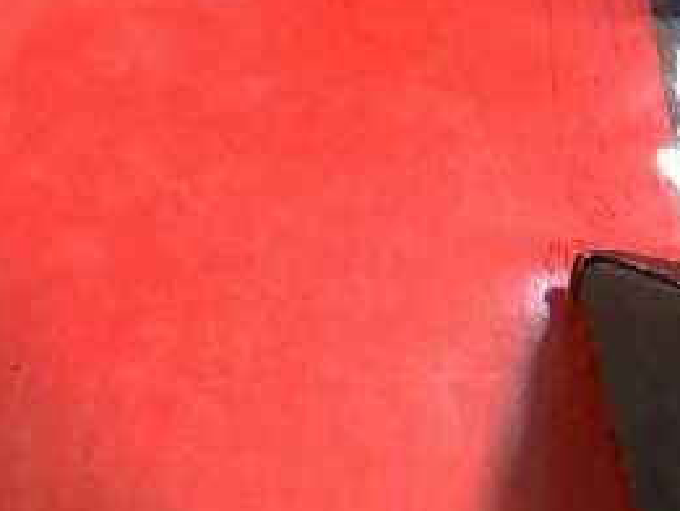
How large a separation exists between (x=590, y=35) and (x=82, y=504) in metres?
0.079

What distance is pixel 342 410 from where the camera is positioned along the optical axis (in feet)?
0.341

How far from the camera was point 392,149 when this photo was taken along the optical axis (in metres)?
0.117

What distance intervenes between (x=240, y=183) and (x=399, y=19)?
0.030 meters

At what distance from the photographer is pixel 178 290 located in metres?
0.107

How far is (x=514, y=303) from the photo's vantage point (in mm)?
111

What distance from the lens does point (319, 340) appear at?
106 millimetres

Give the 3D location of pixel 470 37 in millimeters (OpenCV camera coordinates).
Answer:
(15, -26, 125)

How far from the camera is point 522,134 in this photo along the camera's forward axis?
120mm

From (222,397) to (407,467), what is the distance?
0.019 m

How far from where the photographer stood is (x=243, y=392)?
10.3 centimetres

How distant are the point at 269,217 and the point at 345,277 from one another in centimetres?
1.0

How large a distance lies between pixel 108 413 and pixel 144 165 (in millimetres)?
28

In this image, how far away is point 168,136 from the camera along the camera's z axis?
4.53 inches

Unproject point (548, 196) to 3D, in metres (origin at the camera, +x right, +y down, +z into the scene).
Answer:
(0.022, -0.006, 0.117)

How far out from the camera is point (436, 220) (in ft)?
0.373

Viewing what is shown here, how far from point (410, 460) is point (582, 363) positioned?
0.068ft

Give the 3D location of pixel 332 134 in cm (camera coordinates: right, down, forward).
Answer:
(-0.1, -1.4, 11.7)
